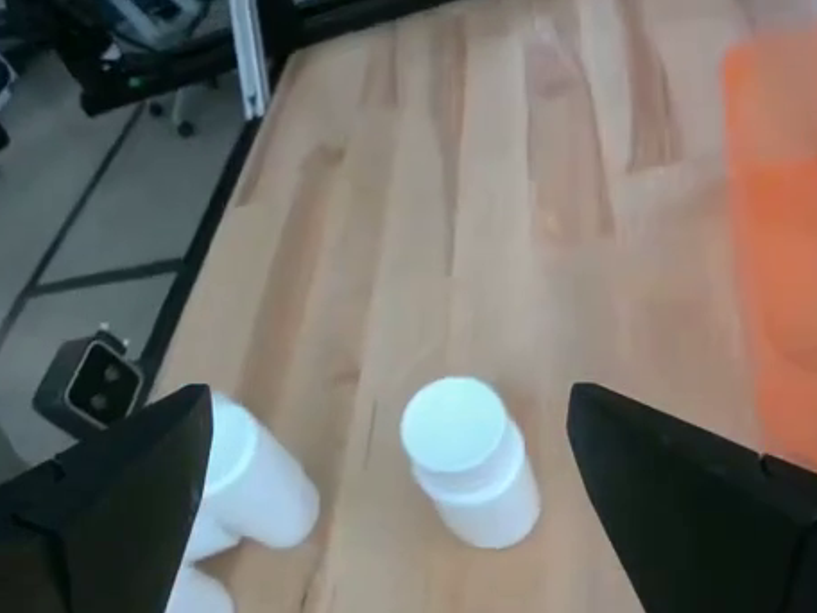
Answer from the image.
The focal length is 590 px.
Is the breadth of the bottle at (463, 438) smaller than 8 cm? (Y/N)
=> Y
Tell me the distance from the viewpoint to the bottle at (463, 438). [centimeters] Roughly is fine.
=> Estimated at 19 cm.
